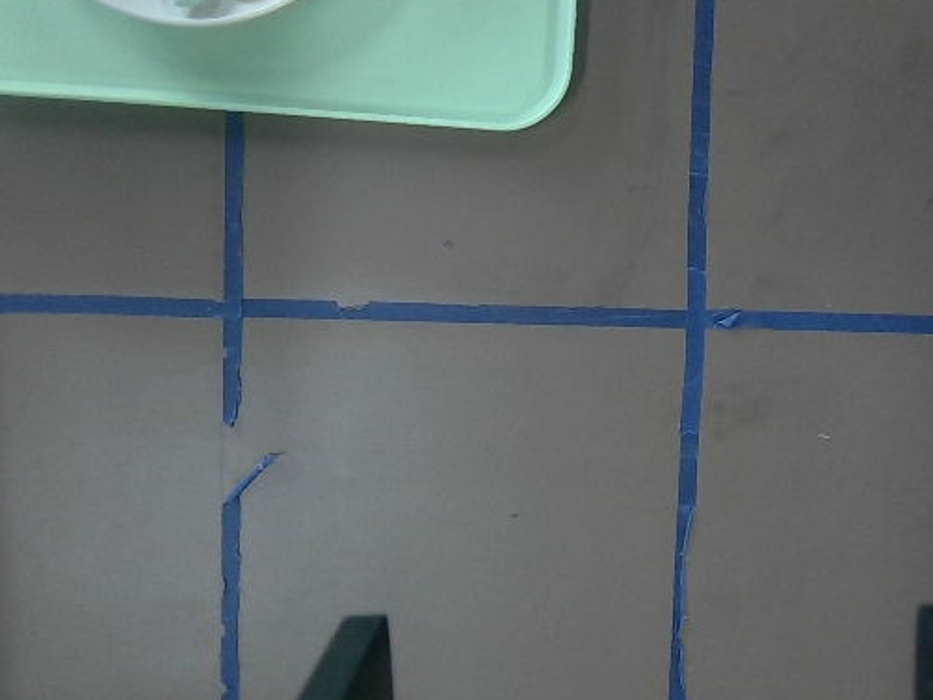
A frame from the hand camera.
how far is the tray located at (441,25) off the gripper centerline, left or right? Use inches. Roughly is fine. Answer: left 3
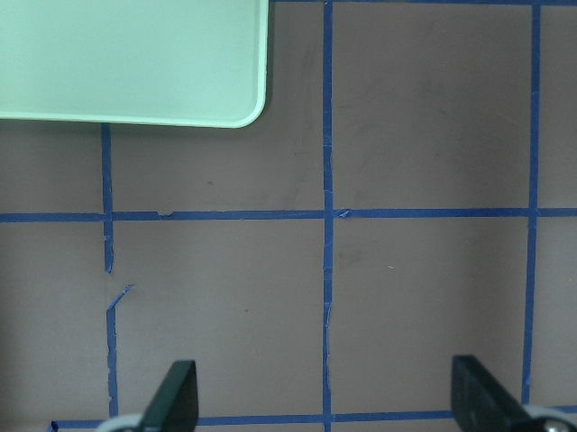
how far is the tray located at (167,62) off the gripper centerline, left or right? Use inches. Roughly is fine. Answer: left 6
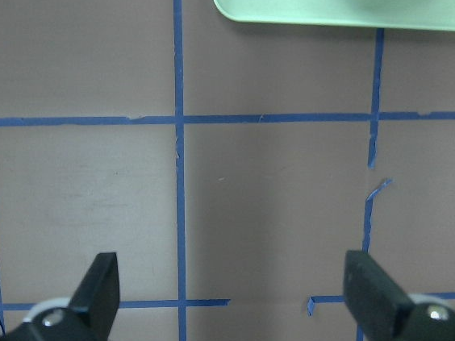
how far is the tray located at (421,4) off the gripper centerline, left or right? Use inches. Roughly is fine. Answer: right 9
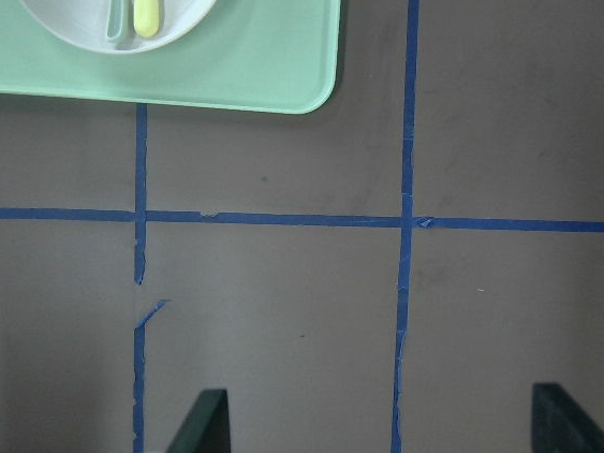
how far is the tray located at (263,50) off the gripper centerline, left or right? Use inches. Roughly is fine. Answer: left 3
